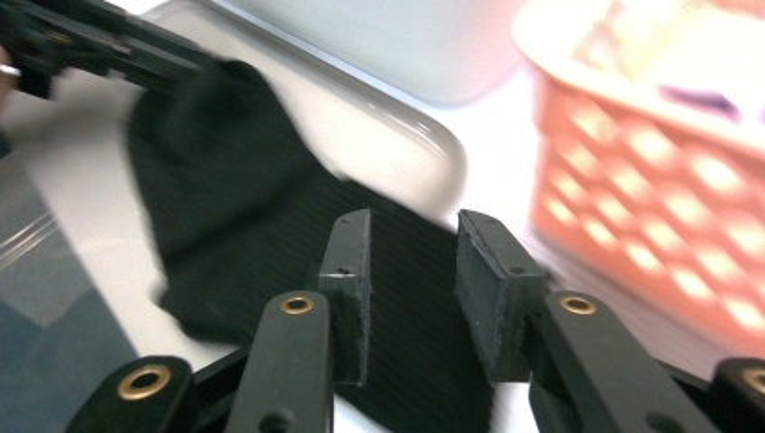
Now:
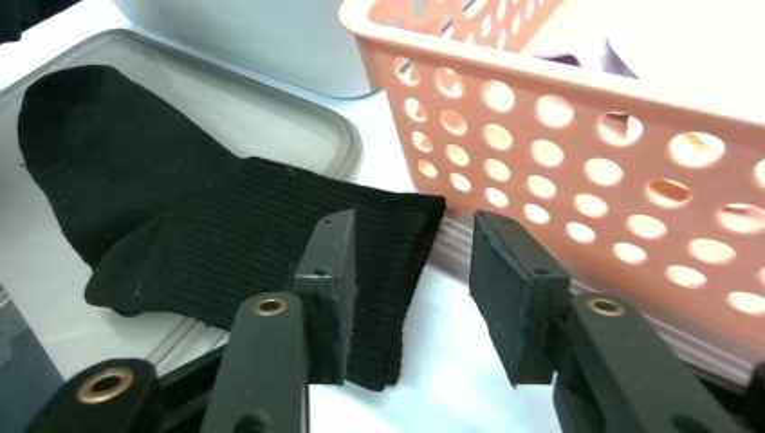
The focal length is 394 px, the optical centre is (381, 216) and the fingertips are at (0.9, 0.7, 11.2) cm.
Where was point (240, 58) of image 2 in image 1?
[335, 48]
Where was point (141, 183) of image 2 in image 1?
[229, 193]
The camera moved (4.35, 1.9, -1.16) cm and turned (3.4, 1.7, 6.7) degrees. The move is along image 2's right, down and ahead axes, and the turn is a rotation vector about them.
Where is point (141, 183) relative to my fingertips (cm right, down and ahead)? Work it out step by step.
In image 1: (229, 193)
Lens distortion: small
With the camera's turn undone = (229, 193) rotated by (-3.4, -1.7, -6.7) degrees = (215, 235)
Shift in x = 215 - 141 = 74 px
Pixels from centre = 215 - 381 = -166 px
Depth = (focal length * move right - pixels from centre * move ahead) / shift = (394 * 4.35 - (-166) * (-1.16)) / 74 = (1713.9 - 192.56) / 74 = 1521.34 / 74 = 20.6 cm
Right of the camera = (x - centre x) * depth / focal length = (141 - 381) * 20.6 / 394 = -12.5 cm
Down from the camera = (y - centre y) * depth / focal length = (183 - 216) * 20.6 / 394 = -1.7 cm
From the fingertips = (right, down, depth) - fingertips = (-12.5, -1.7, 20.6) - (0.9, 0.7, 11.2) = (-13.4, -2.4, 9.4) cm
Would the fingertips close on that exact spot? no
